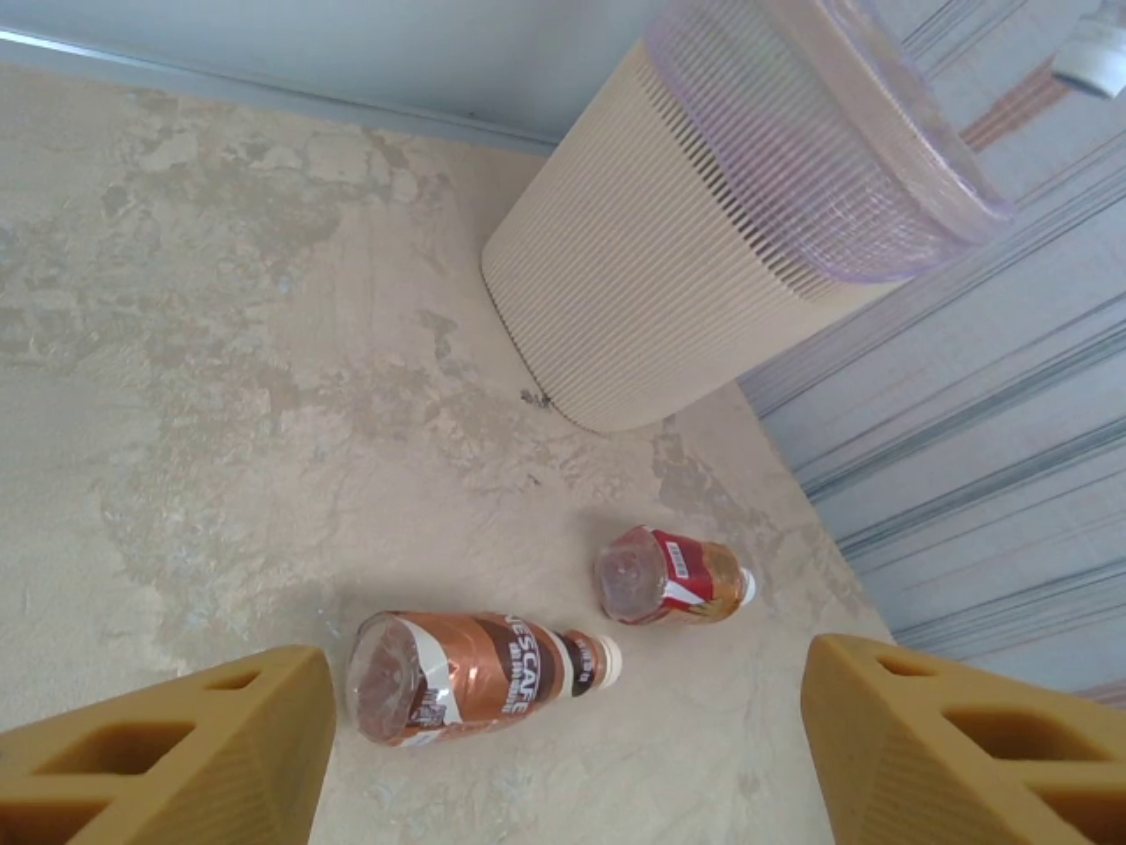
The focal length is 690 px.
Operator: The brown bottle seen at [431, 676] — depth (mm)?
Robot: It's 291 millimeters away.
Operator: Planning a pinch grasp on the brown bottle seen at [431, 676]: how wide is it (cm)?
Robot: My estimate is 5.2 centimeters.
